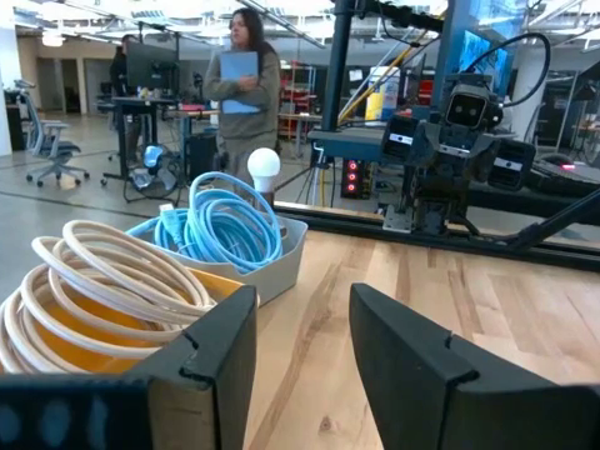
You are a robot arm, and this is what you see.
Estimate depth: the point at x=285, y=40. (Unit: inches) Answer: It's roughly 146.1 in from the lens.
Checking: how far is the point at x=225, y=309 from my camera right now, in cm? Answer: About 8.7 cm from the camera.
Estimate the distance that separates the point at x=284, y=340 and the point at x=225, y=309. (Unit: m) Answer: Around 0.266 m.
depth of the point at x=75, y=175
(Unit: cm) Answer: That's 333.3 cm.
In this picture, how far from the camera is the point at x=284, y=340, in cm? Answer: Approximately 34.1 cm.
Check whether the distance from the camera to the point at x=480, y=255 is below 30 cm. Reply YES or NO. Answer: NO.
